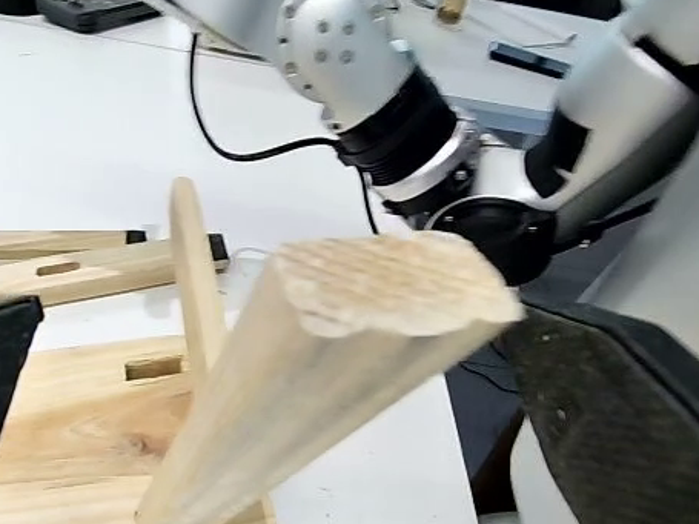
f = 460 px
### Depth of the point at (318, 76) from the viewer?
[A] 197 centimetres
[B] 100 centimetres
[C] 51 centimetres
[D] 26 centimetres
D

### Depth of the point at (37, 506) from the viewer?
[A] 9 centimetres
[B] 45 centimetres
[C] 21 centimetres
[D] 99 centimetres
C

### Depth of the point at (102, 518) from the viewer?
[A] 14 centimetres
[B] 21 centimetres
B

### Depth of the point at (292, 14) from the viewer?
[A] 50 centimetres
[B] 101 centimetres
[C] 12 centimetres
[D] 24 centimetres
D

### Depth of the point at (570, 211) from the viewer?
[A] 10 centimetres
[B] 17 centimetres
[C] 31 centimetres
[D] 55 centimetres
C

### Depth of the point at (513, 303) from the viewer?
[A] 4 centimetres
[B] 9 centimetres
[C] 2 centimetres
B

